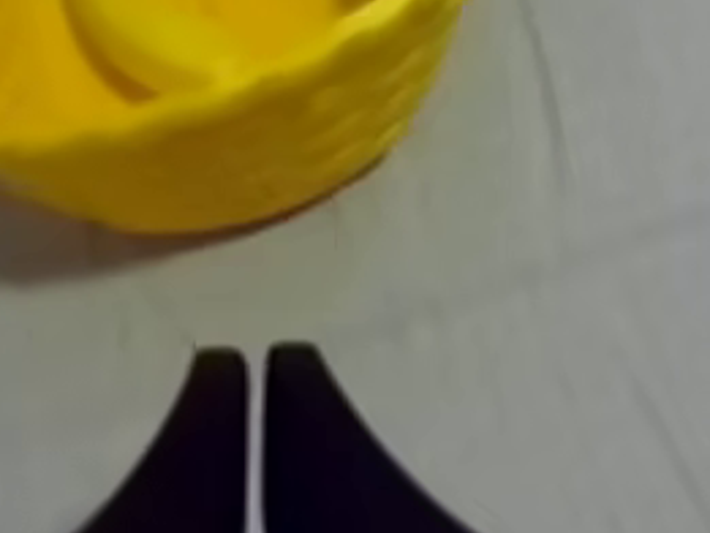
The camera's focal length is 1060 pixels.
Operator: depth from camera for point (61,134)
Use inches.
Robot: about 10.1 in
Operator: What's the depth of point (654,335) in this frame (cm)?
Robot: about 34.5 cm
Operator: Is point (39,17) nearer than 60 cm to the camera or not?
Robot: yes
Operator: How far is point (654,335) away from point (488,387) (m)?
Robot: about 0.059 m
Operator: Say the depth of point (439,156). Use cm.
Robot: about 37.7 cm
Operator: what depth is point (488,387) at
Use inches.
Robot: about 13.6 in
